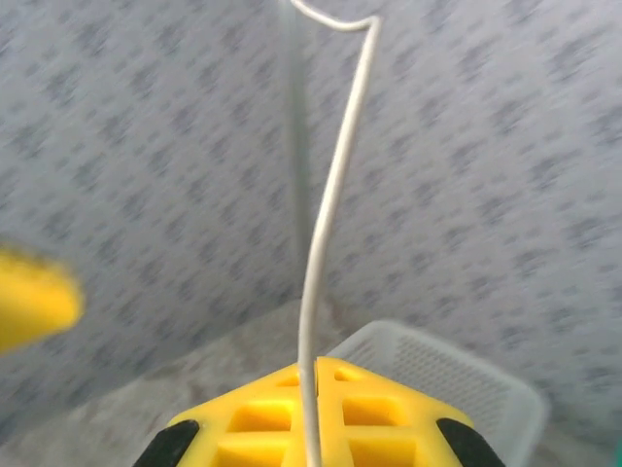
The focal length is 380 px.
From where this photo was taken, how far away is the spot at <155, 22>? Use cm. Around 59.3 centimeters.
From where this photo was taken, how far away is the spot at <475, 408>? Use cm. Around 53.0 centimeters.
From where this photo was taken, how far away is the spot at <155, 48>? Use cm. Around 60.4 centimeters.
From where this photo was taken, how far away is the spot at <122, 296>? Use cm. Around 68.1 centimeters.
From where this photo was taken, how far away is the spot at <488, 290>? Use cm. Around 58.9 centimeters.
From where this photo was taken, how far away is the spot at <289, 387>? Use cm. Around 7.6 centimeters.
